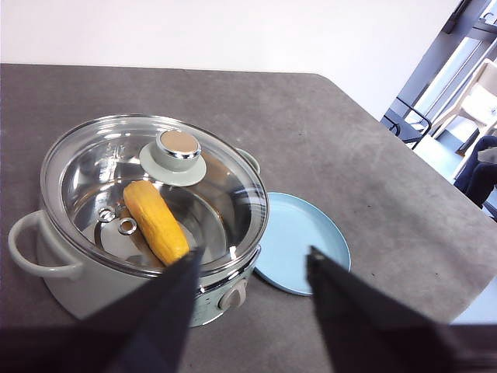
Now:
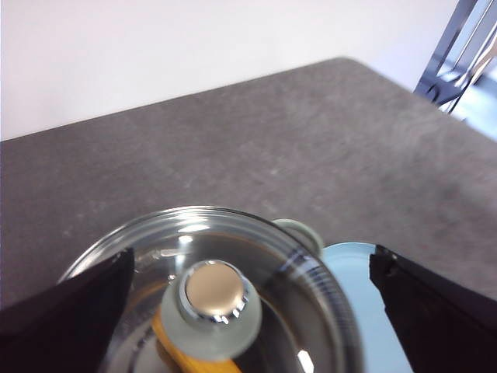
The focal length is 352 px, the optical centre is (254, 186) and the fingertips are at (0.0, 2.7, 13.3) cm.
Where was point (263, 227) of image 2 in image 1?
[220, 146]
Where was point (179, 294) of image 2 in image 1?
[156, 140]
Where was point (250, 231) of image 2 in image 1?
[207, 147]
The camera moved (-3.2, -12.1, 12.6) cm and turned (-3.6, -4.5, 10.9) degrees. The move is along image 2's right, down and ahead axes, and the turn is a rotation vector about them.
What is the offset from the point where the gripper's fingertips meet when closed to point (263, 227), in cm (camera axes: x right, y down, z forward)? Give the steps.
Match in image 1: (220, 146)
Lens distortion: small
Without the rotation = (220, 146) rotated by (3.6, 4.5, -10.9) degrees = (238, 128)
Disparity in y = 128 - 227 = -99 px
Pixels from centre = 128 - 186 = -58 px
Depth = (focal length * move down - pixels from centre * move ahead) / disparity = (352 * (-12.1) - (-58) * 12.6) / (-99) = (-4259.2 - (-730.8)) / (-99) = -3528.4 / (-99) = 35.6 cm
Right of the camera = (x - centre x) * depth / focal length = (263 - 254) * 35.6 / 352 = 0.9 cm
Down from the camera = (y - centre y) * depth / focal length = (227 - 186) * 35.6 / 352 = 4.1 cm
From the fingertips = (right, down, depth) - fingertips = (0.9, 4.1, 35.6) - (0.0, 2.7, 13.3) = (0.9, 1.4, 22.3) cm
Between the fingers? no
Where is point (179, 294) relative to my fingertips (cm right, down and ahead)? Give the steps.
Match in image 1: (156, 140)
Lens distortion: small
Without the rotation = (156, 140) rotated by (3.6, 4.5, -10.9) degrees = (175, 135)
Disparity in y = 135 - 294 = -159 px
Pixels from centre = 135 - 186 = -51 px
Depth = (focal length * move down - pixels from centre * move ahead) / disparity = (352 * (-12.1) - (-51) * 12.6) / (-159) = (-4259.2 - (-642.6)) / (-159) = -3616.6 / (-159) = 22.7 cm
Right of the camera = (x - centre x) * depth / focal length = (179 - 254) * 22.7 / 352 = -4.8 cm
Down from the camera = (y - centre y) * depth / focal length = (294 - 186) * 22.7 / 352 = 7.0 cm
From the fingertips = (right, down, depth) - fingertips = (-4.8, 7.0, 22.7) - (0.0, 2.7, 13.3) = (-4.8, 4.3, 9.4) cm
Between the fingers? no
